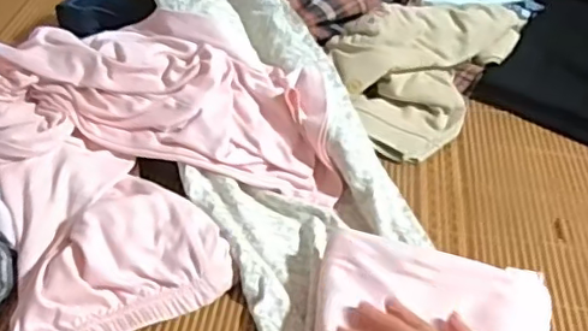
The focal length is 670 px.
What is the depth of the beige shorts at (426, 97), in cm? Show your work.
Endpoints: (326, 43), (518, 42)
Real size ≈ 22.5 cm
Size in pixels = sqrt((518 - 326)^2 + (43 - 42)^2) = 192 px
Depth = focal length * real size / size in pixels = 670 * 22.5 / 192 = 78.5 cm
